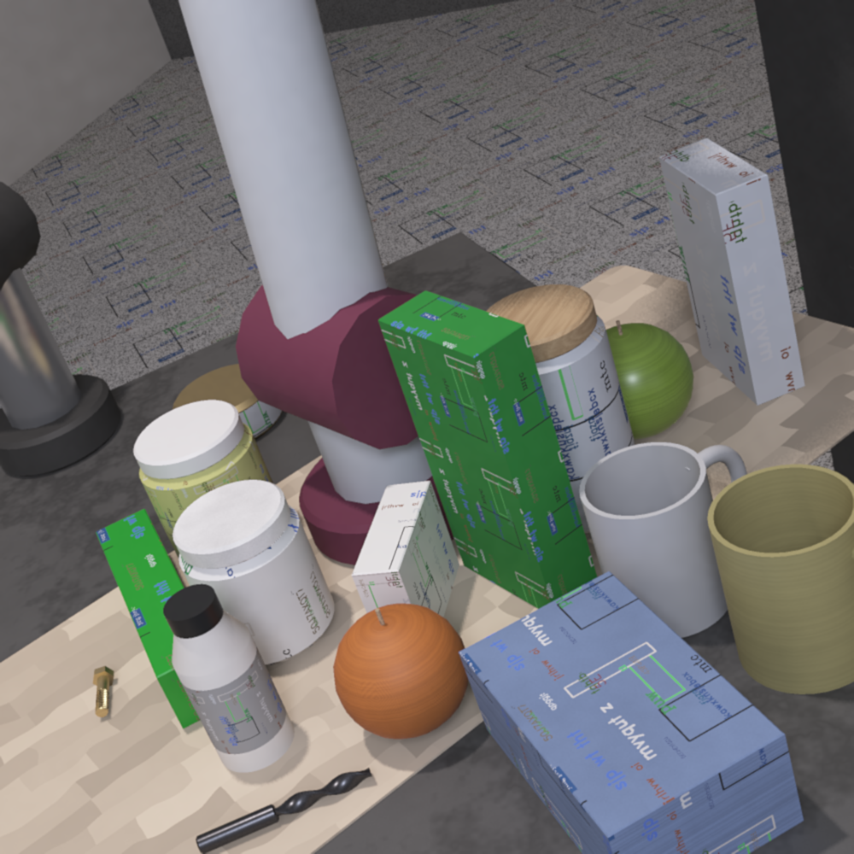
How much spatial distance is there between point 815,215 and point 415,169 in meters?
1.847

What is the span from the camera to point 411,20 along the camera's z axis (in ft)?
13.944

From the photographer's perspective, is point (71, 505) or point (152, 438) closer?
point (152, 438)

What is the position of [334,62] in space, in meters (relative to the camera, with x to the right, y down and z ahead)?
(-0.268, -1.055, 4.115)

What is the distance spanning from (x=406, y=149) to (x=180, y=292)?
2.255 feet

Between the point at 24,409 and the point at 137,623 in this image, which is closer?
the point at 137,623

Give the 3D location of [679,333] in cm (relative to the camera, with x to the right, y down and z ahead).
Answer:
(19.1, -7.1, 107.7)

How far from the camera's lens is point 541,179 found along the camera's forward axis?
9.719ft

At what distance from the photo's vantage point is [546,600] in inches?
33.01

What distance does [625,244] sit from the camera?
102.37 inches

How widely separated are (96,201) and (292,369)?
296.0cm

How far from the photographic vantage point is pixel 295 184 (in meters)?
0.828

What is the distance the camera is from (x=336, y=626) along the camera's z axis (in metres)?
0.897

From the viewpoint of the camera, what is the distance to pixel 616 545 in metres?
0.774

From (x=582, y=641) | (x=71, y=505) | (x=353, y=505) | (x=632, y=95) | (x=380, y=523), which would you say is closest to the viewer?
(x=582, y=641)

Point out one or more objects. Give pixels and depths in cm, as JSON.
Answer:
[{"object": "bolt", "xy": [102, 689], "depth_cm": 89.6}]

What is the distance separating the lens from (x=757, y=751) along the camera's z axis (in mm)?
639

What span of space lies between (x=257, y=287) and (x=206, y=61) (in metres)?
2.127
